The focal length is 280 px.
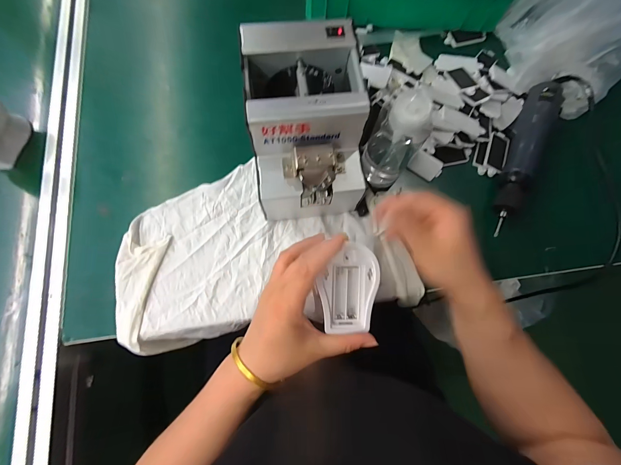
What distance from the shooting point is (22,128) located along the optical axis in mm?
413

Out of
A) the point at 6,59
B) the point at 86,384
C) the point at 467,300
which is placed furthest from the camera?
the point at 6,59

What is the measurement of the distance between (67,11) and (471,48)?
0.677 meters

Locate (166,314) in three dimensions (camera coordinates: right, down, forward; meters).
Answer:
(-0.181, 0.103, 0.358)

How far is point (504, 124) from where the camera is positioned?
43.7cm

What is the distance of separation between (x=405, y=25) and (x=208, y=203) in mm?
442

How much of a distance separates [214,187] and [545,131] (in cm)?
47.5

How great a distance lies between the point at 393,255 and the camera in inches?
15.04

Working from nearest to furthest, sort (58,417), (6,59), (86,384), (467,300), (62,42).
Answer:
(467,300) < (58,417) < (86,384) < (62,42) < (6,59)

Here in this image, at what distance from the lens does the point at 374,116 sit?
1.293ft

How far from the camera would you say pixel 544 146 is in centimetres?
39.7

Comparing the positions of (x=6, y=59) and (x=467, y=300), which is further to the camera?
(x=6, y=59)

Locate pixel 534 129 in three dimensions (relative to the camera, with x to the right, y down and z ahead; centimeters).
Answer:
(32.1, -14.8, 41.0)

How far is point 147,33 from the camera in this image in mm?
1404

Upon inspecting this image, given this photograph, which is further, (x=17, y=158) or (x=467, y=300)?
(x=17, y=158)

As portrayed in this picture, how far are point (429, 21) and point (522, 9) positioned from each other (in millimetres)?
138

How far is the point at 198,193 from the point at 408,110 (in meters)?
0.290

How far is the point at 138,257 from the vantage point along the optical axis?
36.9 cm

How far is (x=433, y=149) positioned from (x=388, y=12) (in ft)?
0.830

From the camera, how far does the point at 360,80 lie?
0.982ft

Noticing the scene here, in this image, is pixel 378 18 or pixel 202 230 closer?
pixel 202 230

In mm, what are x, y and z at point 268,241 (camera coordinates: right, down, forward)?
(-57, 12, 387)

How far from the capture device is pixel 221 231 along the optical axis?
38.9 cm
